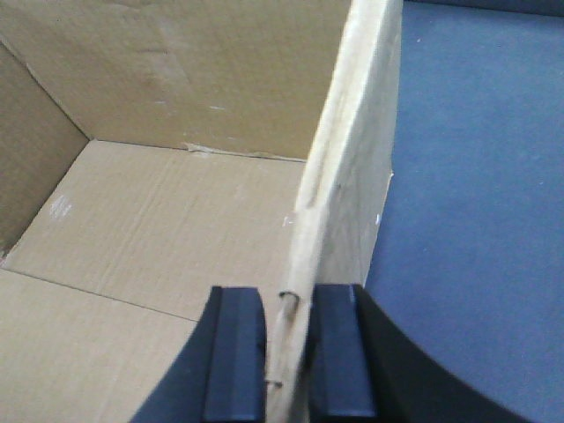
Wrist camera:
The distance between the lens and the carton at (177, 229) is 0.348 m.
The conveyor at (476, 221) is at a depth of 0.529 m.
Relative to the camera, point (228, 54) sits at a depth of 0.283 m.
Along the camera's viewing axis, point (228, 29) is 0.264 m out.
